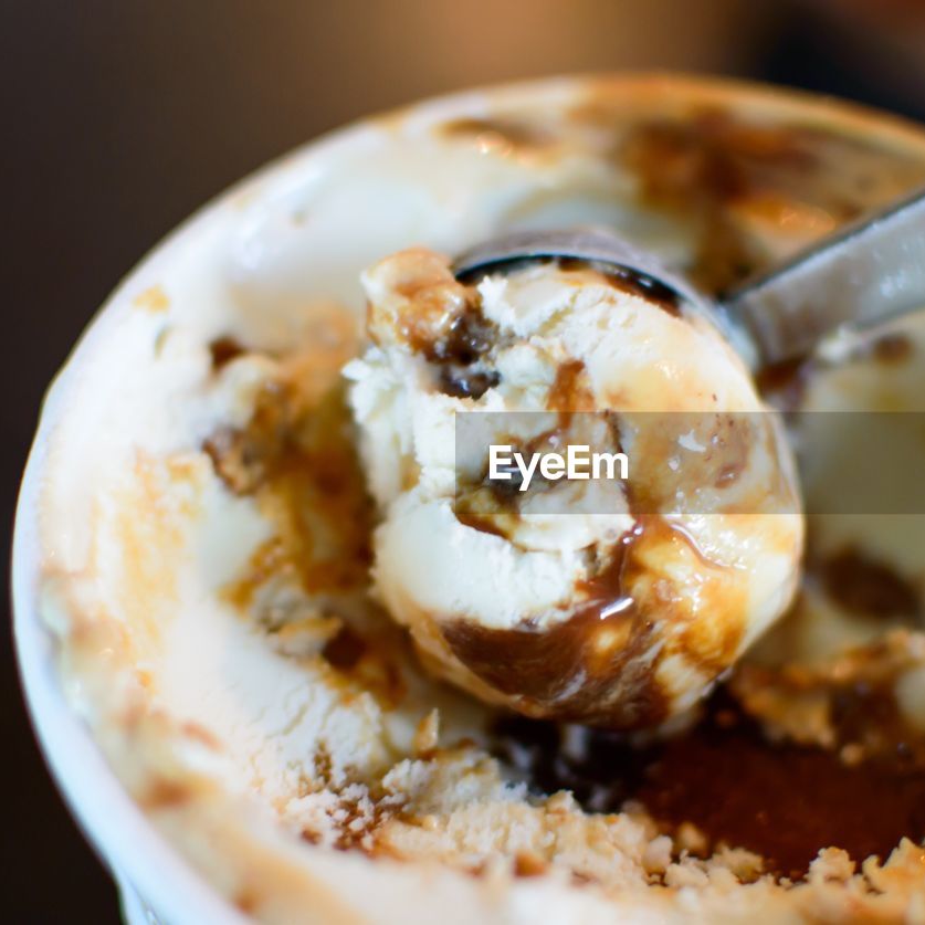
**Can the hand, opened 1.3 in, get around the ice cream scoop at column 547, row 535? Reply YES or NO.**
NO.

